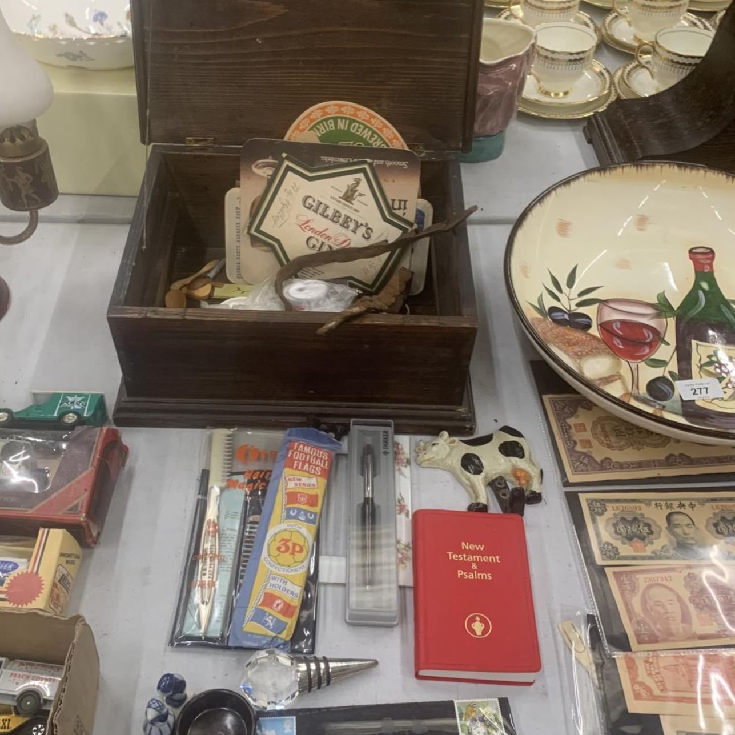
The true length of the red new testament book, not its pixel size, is 115 millimeters.
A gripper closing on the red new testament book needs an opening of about 79 millimeters.
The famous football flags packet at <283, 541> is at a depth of 745 millimeters.
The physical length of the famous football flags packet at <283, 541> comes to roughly 155 millimeters.
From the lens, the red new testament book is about 724 millimeters away.
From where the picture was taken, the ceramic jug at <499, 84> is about 978 millimeters away.
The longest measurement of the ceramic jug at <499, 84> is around 136 millimeters.
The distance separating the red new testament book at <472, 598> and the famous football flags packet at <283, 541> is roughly 134 millimeters.
